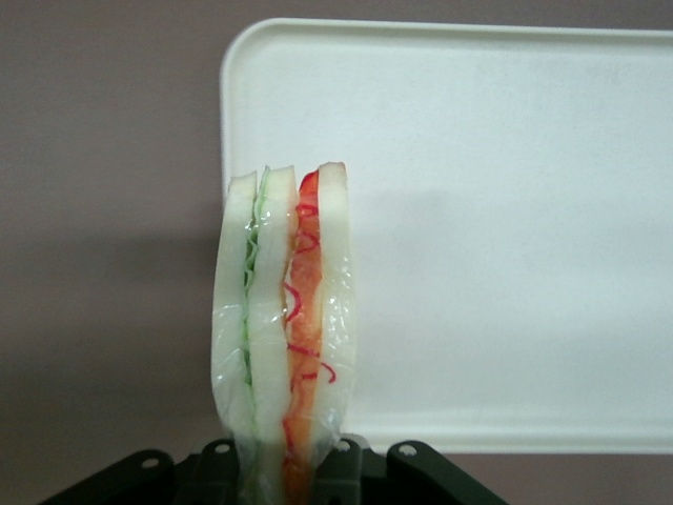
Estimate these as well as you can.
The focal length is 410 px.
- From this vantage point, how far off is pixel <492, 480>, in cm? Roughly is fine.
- That's 29 cm.
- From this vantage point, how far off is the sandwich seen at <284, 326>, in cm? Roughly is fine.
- That's 12 cm.
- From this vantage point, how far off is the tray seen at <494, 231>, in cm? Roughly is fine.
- That's 26 cm.
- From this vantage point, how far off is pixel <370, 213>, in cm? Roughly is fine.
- That's 25 cm.
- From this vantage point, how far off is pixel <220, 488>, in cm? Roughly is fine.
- That's 9 cm.
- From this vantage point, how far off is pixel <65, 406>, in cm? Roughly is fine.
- That's 28 cm.
